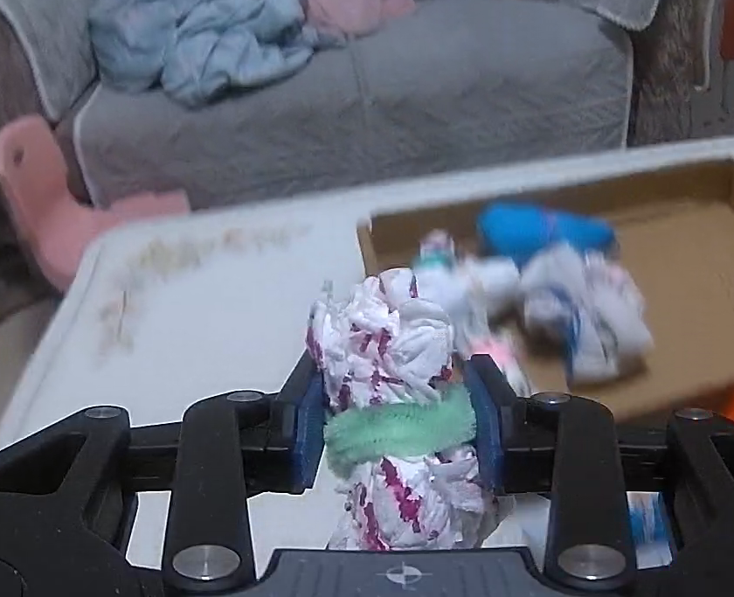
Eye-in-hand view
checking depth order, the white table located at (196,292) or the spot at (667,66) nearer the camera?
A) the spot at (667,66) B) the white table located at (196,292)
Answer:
B
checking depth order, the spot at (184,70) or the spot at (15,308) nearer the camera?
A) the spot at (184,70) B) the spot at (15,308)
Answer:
A
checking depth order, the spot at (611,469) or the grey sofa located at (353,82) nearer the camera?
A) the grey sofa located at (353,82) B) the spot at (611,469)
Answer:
B
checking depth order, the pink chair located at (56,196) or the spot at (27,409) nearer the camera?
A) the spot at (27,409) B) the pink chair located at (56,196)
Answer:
A
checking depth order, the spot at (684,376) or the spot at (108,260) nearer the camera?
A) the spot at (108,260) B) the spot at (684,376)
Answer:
B
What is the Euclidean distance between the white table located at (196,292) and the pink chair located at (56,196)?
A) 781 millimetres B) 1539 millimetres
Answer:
A
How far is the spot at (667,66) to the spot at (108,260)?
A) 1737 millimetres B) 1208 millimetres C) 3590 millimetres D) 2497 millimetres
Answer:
B
